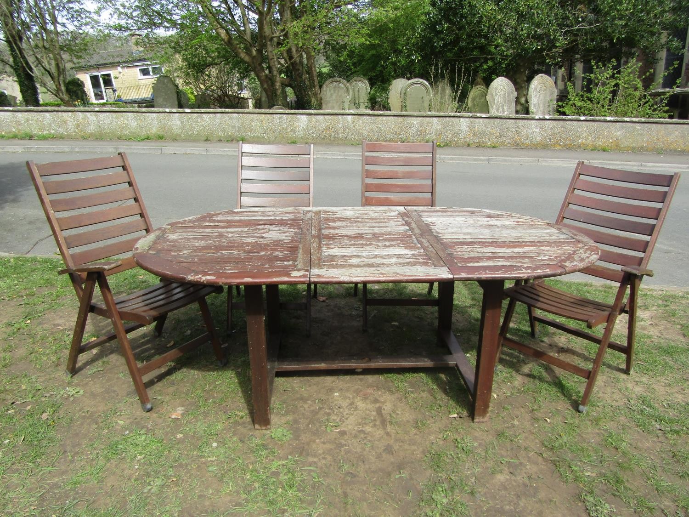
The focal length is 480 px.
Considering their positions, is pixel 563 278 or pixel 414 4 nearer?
pixel 563 278

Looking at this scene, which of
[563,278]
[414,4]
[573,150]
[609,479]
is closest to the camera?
[609,479]

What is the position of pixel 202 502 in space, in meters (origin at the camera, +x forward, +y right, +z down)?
(1.97, -0.59, 1.01)

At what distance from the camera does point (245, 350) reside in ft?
10.3

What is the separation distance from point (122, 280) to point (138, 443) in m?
2.18

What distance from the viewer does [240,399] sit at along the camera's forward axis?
2.63 m

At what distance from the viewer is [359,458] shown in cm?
221

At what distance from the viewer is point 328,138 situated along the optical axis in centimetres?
1177

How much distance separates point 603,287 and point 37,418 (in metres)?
4.12

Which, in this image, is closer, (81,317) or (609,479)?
(609,479)

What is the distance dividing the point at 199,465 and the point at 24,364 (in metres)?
1.59

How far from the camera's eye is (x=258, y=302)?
215 cm

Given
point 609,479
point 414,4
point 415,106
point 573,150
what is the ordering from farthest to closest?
point 414,4 → point 415,106 → point 573,150 → point 609,479

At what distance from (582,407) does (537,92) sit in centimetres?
1317

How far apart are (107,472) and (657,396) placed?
286cm

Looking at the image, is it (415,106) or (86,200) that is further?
(415,106)

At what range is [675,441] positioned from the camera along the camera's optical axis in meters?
2.32

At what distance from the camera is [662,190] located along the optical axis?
9.28 ft

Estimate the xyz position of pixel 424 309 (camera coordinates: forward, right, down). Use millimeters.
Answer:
(3818, 642, 405)

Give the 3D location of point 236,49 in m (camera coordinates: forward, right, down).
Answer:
(16.09, -3.64, -7.06)

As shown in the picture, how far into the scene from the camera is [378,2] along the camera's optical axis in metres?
17.2

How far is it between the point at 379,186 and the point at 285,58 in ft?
54.5

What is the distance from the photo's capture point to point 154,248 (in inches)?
93.5
